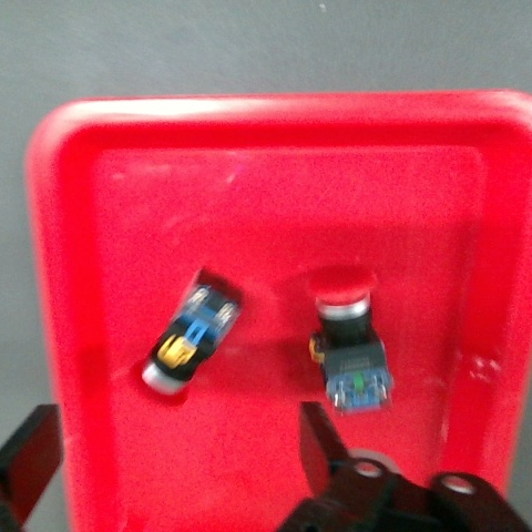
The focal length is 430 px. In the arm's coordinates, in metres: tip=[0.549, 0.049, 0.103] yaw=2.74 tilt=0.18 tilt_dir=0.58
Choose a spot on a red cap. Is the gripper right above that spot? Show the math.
Red cap: at (341, 285)
Going straight down, the gripper lands at: (202, 353)
Offset right in the image: about 0.080 m
Offset up in the image: about 0.030 m
Image right, in the arm's axes = (cos(yaw), sin(yaw)) = (cos(2.74), sin(2.74)) = (-0.920, 0.391)
Image up, in the arm's axes = (-sin(yaw), cos(yaw)) = (-0.391, -0.920)
Move = offset right * image right + offset up * image up = 0.080 * (-0.920, 0.391) + 0.030 * (-0.391, -0.920) = (-0.085, 0.004) m
New position = tip + move = (0.549, 0.049) + (-0.085, 0.004) = (0.464, 0.053) m
Distance to move = sqrt((-0.085)^2 + 0.004^2) = 0.085 m
Lined up (within 0.02 m)? 0.085 >= 0.02, so no
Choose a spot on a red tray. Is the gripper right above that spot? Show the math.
Red tray: at (428, 188)
Going straight down, the gripper lands at: (202, 353)
Offset right in the image: about 0.124 m
Offset up in the image: about 0.085 m
Image right, in the arm's axes = (cos(yaw), sin(yaw)) = (cos(2.74), sin(2.74)) = (-0.920, 0.391)
Image up, in the arm's axes = (-sin(yaw), cos(yaw)) = (-0.391, -0.920)
Move = offset right * image right + offset up * image up = 0.124 * (-0.920, 0.391) + 0.085 * (-0.391, -0.920) = (-0.147, -0.030) m
New position = tip + move = (0.549, 0.049) + (-0.147, -0.030) = (0.402, 0.019) m
Distance to move = sqrt((-0.147)^2 + (-0.030)^2) = 0.150 m
Lined up (within 0.02 m)? 0.150 >= 0.02, so no
